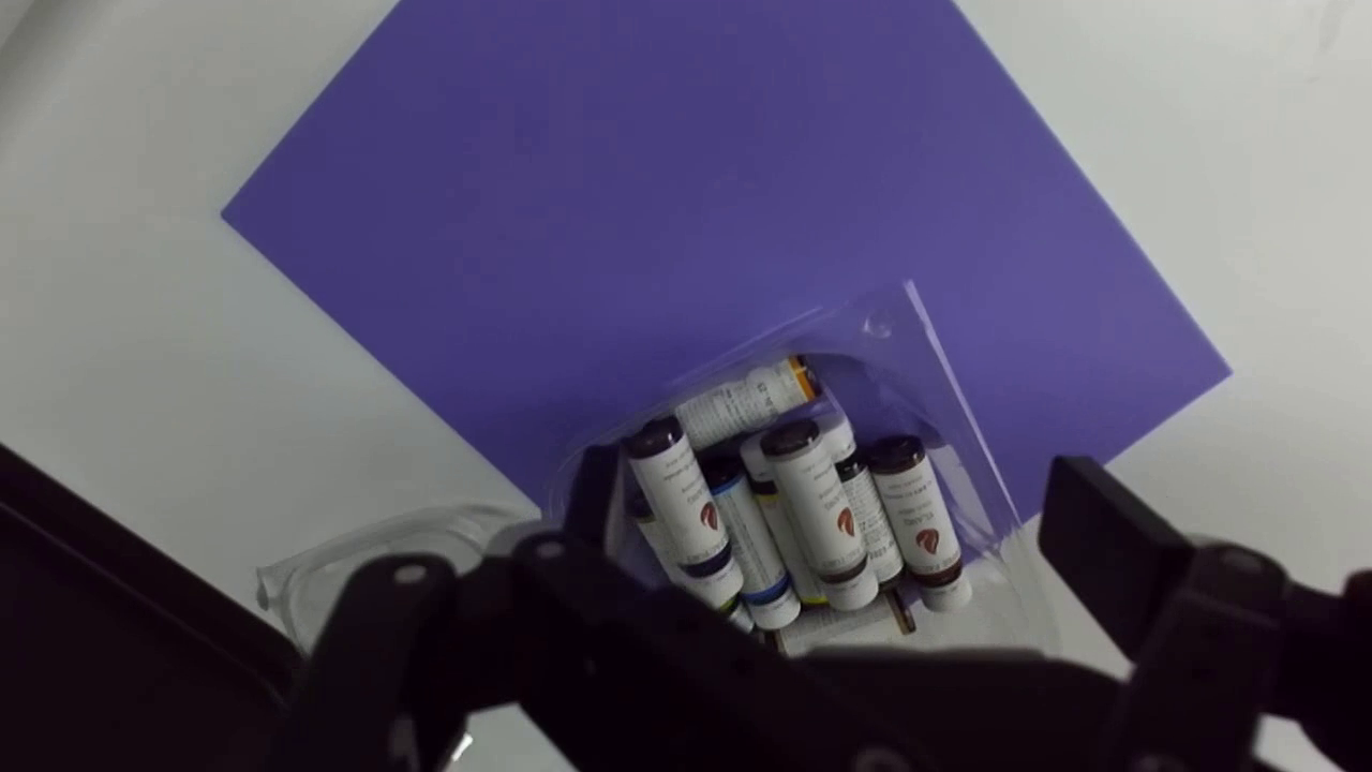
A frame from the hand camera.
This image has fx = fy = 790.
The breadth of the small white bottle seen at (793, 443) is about 0.9 inches.
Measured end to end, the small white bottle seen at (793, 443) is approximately 3.1 inches.
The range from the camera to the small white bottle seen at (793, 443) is 11.3 inches.
